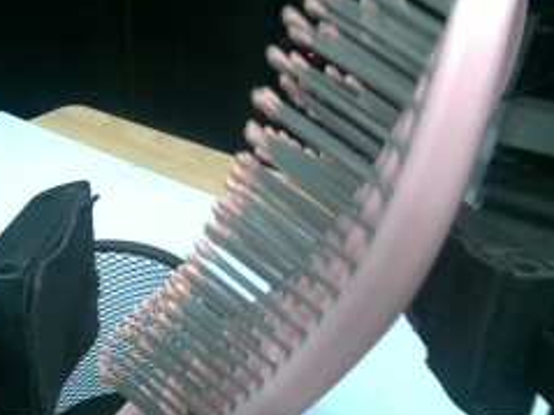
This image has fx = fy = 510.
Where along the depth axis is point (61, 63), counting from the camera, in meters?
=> 1.33
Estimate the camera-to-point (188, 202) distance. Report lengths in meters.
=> 0.40
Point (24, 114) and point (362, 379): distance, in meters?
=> 1.29
